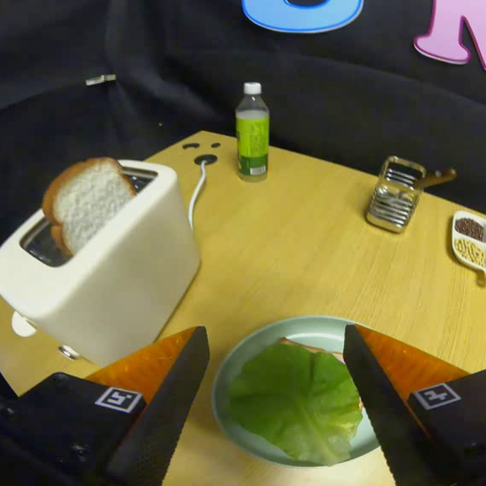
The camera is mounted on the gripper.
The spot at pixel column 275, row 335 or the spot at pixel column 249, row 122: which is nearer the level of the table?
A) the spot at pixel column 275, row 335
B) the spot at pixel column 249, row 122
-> A
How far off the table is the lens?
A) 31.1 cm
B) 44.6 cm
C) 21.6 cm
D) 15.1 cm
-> A
